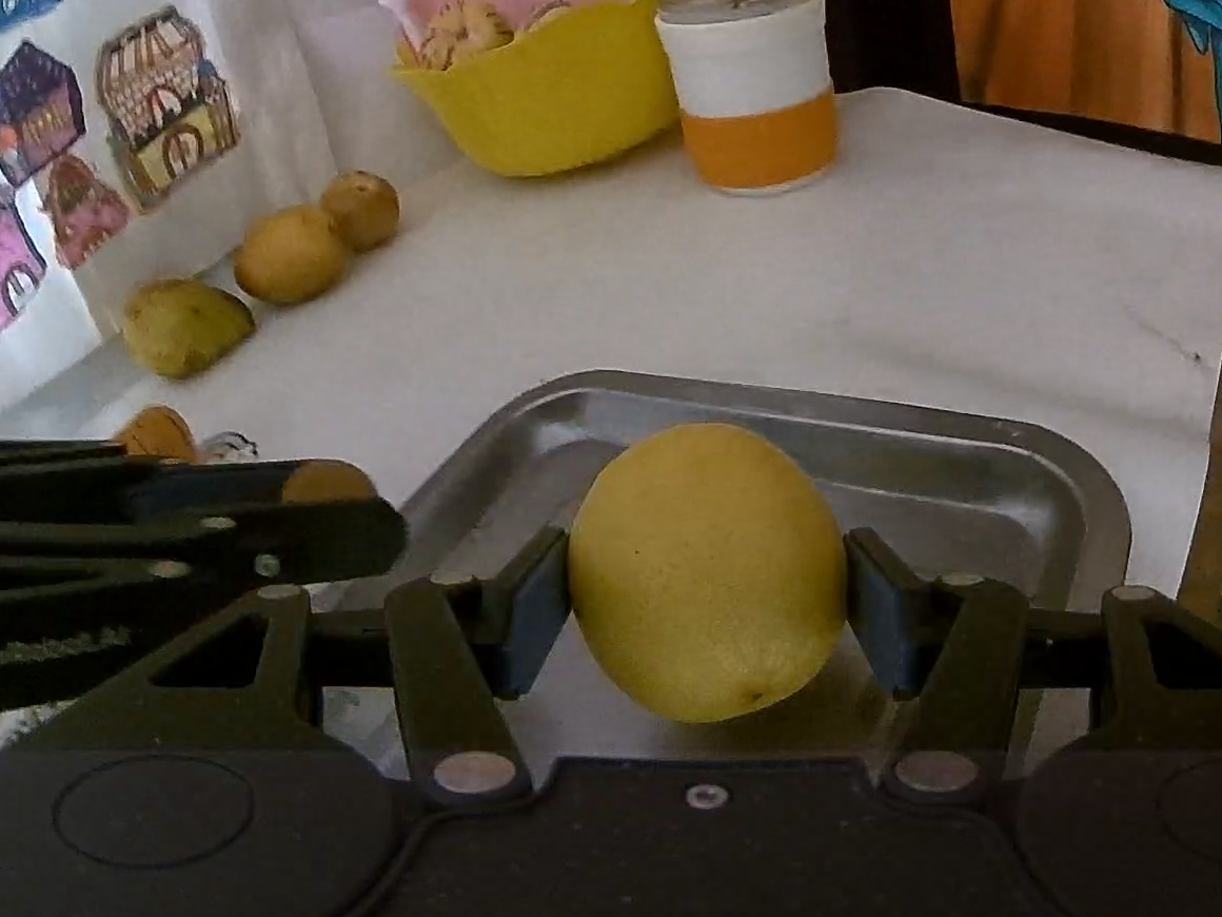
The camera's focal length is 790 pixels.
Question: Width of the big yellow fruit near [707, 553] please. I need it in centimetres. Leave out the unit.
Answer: 4.6

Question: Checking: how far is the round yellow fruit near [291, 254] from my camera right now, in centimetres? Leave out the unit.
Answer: 37.5

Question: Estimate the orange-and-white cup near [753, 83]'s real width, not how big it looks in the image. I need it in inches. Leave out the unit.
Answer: 2.9

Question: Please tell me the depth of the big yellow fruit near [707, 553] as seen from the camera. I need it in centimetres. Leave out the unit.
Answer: 11.9

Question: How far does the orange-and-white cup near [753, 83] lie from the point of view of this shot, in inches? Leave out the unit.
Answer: 13.7

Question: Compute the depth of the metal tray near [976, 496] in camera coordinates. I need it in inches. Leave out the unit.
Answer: 7.9

